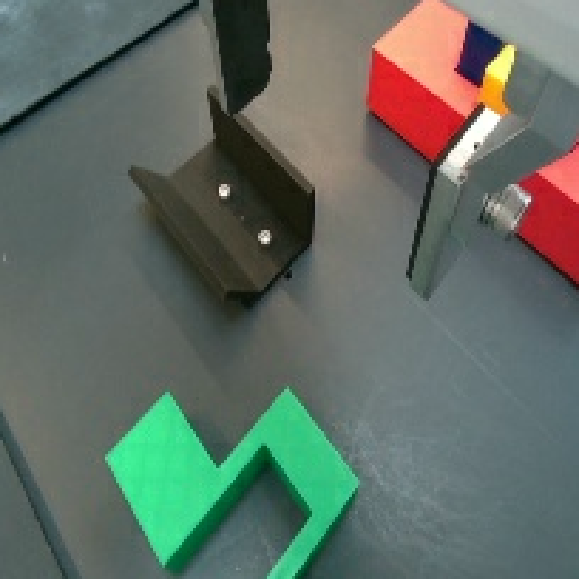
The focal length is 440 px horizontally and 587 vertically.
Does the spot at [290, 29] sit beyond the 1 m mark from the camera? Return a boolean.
False
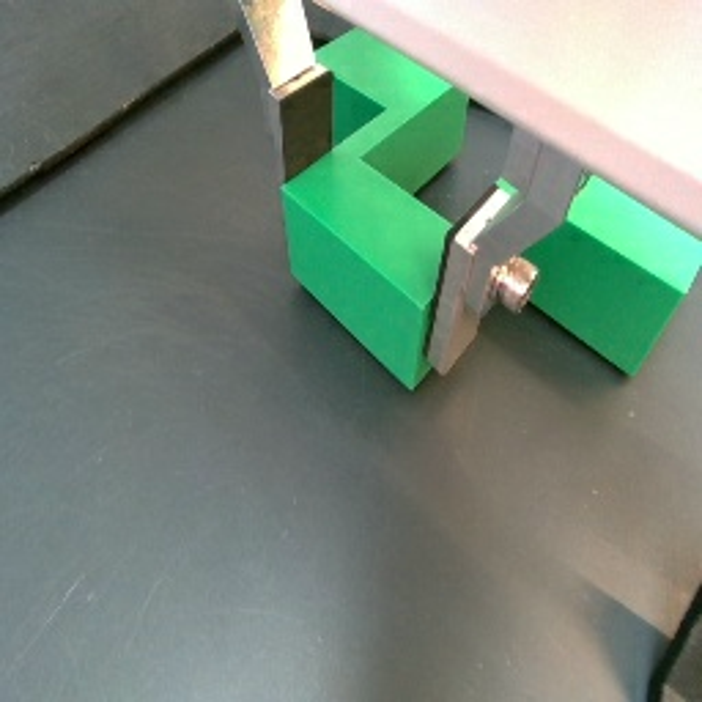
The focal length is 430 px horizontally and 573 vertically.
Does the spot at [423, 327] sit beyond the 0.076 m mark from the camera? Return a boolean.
True
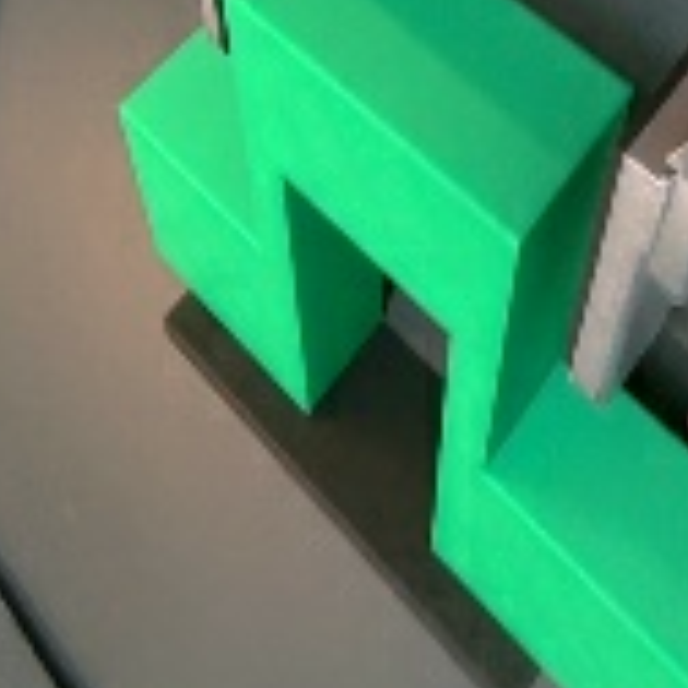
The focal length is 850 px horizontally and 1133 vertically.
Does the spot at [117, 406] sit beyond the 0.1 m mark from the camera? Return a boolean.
True
